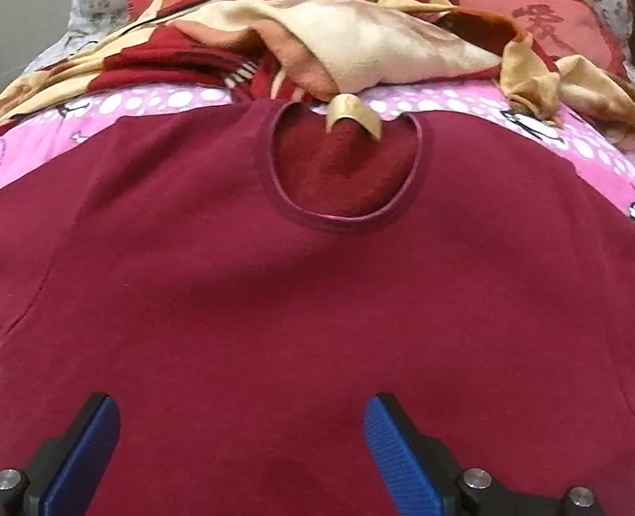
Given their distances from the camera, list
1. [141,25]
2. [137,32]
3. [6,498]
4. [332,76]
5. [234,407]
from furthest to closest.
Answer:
[141,25] > [137,32] > [332,76] > [234,407] > [6,498]

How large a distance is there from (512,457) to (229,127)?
238 mm

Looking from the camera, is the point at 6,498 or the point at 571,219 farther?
the point at 571,219

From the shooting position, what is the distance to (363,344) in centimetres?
17.0

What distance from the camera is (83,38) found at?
697 millimetres

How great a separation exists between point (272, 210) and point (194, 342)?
0.077 metres

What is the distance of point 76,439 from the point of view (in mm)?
74

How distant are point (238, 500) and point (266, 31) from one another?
294 mm

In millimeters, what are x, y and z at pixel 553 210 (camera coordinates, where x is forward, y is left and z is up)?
(205, -140, 30)

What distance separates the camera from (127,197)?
21.5 cm

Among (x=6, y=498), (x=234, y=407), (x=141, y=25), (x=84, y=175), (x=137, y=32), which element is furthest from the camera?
(x=141, y=25)

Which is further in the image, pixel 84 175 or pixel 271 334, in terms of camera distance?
pixel 84 175

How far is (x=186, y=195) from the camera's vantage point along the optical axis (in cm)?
21.4

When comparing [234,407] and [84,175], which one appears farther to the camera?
[84,175]

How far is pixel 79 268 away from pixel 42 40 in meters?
1.323

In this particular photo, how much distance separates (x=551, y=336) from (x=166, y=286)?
0.189 m

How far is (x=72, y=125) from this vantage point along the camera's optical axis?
0.882 feet

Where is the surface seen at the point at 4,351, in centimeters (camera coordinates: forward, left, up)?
(17.0, 17.4, -5.0)

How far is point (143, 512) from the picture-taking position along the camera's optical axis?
0.462ft

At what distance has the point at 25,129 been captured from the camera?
270mm

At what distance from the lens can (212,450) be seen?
0.157 metres

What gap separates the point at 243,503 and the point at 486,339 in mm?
130

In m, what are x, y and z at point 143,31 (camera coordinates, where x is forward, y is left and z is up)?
(0.343, 0.168, 0.244)
